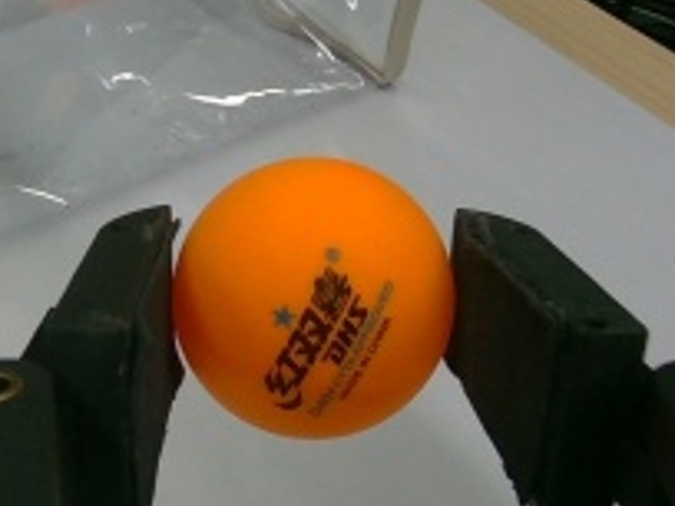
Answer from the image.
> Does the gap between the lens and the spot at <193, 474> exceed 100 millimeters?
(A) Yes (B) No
A
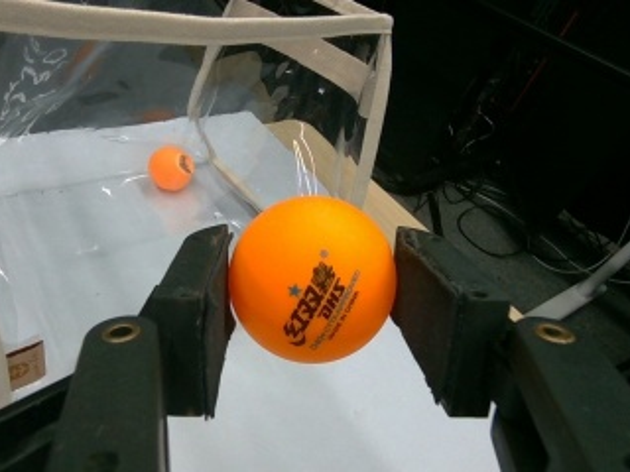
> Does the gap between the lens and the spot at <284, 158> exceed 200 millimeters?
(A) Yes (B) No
A
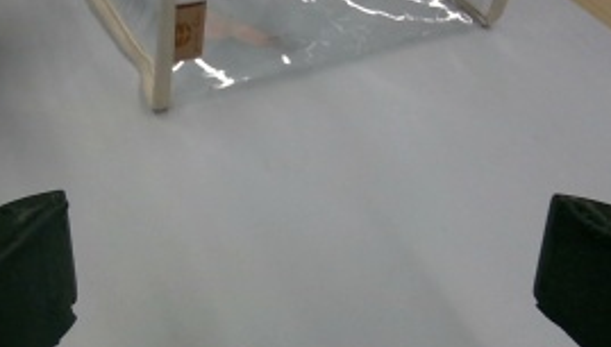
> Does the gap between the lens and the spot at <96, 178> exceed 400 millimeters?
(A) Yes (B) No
B
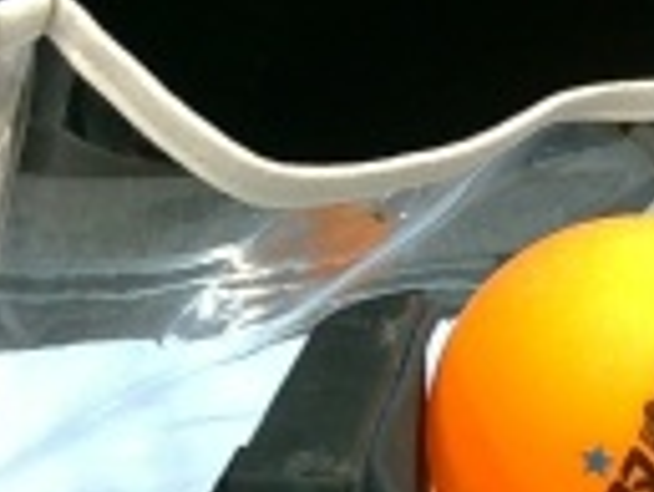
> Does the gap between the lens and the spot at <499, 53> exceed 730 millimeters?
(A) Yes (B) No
A
